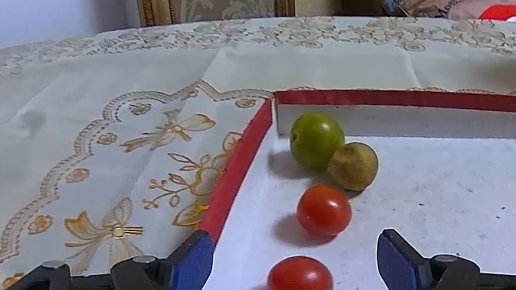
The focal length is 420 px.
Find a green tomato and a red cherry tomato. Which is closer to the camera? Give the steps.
Green tomato: at (316, 133), depth ≈ 24.5 cm
Red cherry tomato: at (298, 284), depth ≈ 16.0 cm
Compare the depths: 16.0 < 24.5
Closer: red cherry tomato
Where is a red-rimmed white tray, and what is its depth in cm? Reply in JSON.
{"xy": [473, 181], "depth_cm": 24.2}
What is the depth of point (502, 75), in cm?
38.8
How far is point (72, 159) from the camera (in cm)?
28.6
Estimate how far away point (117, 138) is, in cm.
31.2
